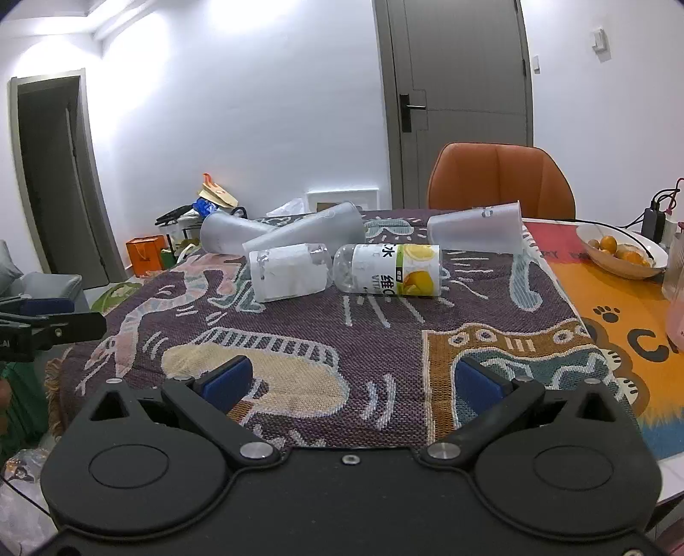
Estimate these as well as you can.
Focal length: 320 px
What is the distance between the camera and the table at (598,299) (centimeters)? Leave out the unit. 35.0
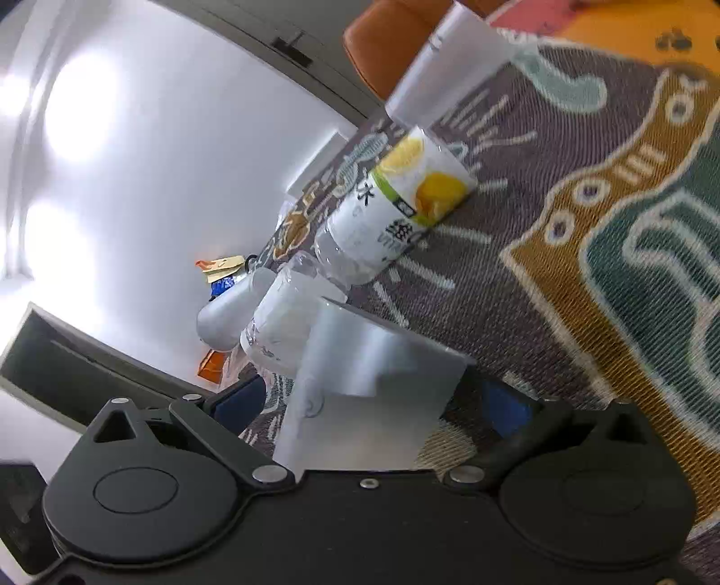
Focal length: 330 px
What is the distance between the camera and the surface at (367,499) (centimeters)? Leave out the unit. 5.1
